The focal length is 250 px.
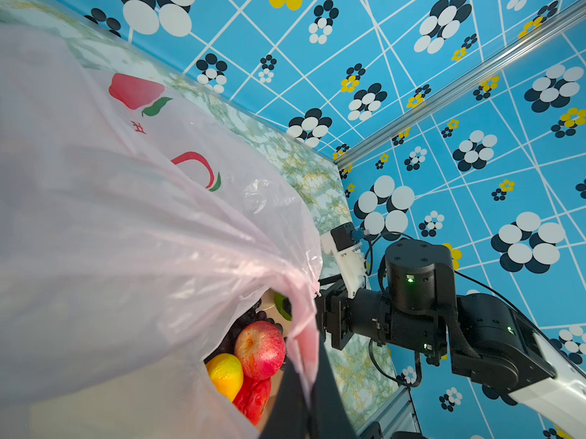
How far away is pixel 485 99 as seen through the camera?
2.203 feet

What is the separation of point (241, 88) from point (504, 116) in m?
0.720

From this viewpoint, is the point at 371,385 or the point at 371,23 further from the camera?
the point at 371,385

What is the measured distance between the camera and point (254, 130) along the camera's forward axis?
0.633m

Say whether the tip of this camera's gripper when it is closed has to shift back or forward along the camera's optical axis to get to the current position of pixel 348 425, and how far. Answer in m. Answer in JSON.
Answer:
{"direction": "back", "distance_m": 0.038}

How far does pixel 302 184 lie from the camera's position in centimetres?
71.6

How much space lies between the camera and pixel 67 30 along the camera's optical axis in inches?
14.90

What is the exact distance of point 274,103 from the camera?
67.3 cm

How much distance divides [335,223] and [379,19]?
19.76 inches

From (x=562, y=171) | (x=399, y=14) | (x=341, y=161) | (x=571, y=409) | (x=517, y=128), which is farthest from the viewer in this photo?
(x=341, y=161)

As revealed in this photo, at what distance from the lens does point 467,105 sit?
2.302 feet

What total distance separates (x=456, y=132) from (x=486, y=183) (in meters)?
0.173

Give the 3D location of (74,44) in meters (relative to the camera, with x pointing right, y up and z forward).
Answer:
(-0.333, 0.250, 0.379)

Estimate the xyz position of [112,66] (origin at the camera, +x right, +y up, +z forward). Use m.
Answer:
(-0.298, 0.239, 0.411)

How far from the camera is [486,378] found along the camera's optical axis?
23.6 cm

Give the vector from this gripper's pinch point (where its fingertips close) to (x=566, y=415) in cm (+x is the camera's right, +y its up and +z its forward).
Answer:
(25.2, -12.9, 13.0)

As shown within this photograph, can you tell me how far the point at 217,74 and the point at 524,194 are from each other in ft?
2.685

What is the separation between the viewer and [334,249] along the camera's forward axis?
0.344 meters

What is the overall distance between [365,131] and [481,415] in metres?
0.821

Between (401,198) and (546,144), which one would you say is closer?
(546,144)

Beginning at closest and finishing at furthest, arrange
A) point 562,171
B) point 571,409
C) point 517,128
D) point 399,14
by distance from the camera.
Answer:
point 571,409 < point 399,14 < point 562,171 < point 517,128

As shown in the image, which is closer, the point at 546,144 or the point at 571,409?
the point at 571,409

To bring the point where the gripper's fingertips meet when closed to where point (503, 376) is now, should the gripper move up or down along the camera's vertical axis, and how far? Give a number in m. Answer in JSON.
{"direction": "down", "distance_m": 0.094}

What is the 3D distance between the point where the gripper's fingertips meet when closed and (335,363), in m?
0.534

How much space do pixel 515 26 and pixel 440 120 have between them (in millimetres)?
264

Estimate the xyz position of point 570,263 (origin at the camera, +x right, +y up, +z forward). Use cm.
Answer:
(63.9, -9.7, 53.5)

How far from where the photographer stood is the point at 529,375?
0.228 m
